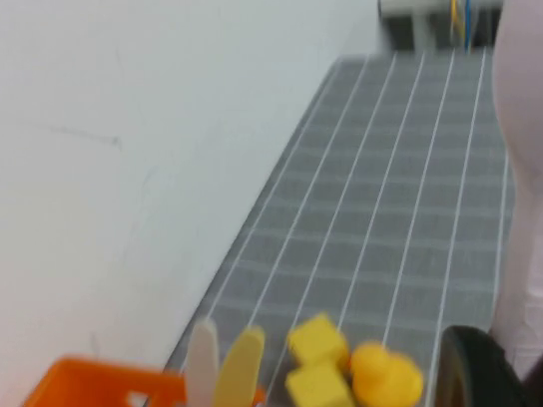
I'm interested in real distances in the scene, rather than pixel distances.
Operator: Straight-line distance, point column 217, row 134 to point column 513, row 69?
Robot: 19.4 inches
Operator: I'm trying to figure out how much farther back point column 436, row 190 is than point column 171, row 264. Any idea?
Robot: 4.4 inches
Operator: Which is closer: point column 513, row 69, point column 489, row 156?
Robot: point column 513, row 69
Operator: Compare the depth of point column 144, row 236 and point column 217, row 134. Which is farther?
Robot: point column 217, row 134
